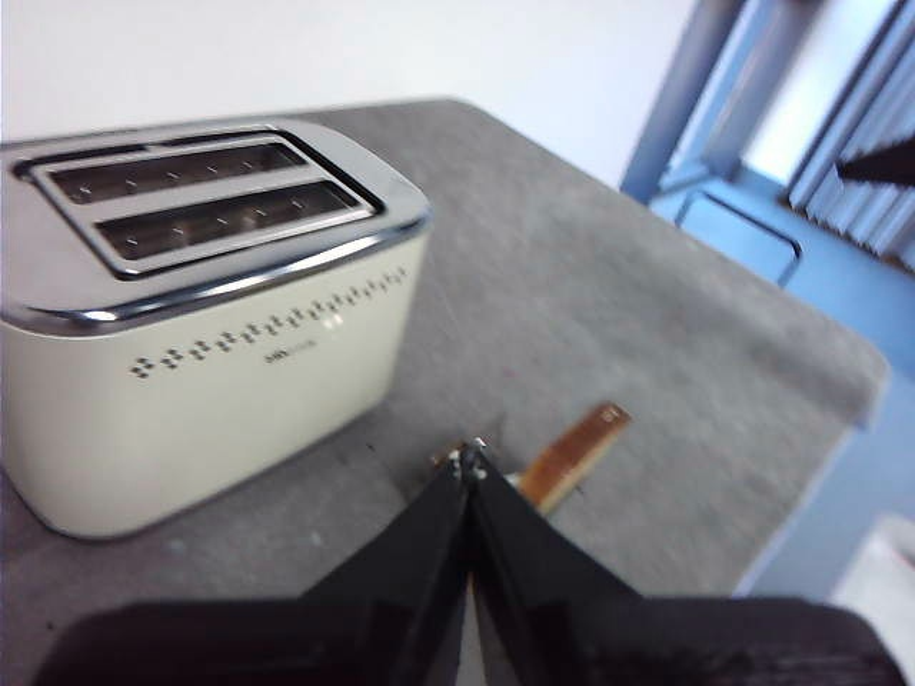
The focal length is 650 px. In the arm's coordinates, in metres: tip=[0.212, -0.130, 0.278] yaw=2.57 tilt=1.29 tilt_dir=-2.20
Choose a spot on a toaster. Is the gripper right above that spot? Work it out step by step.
Toaster: pixel (210, 279)
Going straight down, the gripper lands: below the picture
Offset right in the picture ~ -0.105 m
Offset up in the picture ~ 0.169 m
Picture right, in the arm's axes = (cos(yaw), sin(yaw)) = (cos(2.57), sin(2.57)) = (-0.841, 0.541)
Picture up, in the arm's axes = (-sin(yaw), cos(yaw)) = (-0.541, -0.841)
Move = offset right * picture right + offset up * picture up = -0.105 * (-0.841, 0.541) + 0.169 * (-0.541, -0.841) = (-0.003, -0.199) m
New position = tip + move = (0.212, -0.130) + (-0.003, -0.199) = (0.209, -0.329) m
Length of the move = sqrt((-0.003)**2 + (-0.199)**2) = 0.199 m
Lined up (within 0.02 m)? 0.199 >= 0.02, so no
